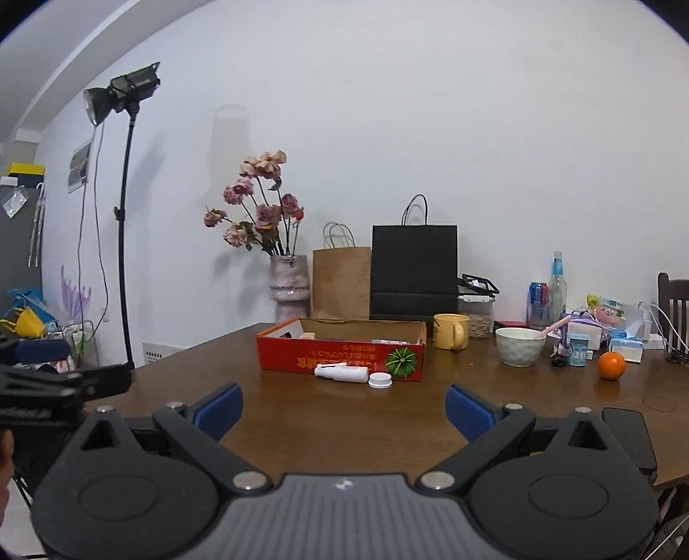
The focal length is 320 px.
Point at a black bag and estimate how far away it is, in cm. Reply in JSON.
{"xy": [414, 271], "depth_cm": 91.0}
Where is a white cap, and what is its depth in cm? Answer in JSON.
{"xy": [380, 381], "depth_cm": 55.0}
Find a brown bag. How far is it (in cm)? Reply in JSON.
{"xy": [342, 282], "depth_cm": 102.3}
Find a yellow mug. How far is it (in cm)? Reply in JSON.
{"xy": [450, 331], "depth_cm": 77.0}
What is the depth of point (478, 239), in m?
0.945
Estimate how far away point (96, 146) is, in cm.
142.3
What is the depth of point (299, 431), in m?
0.398
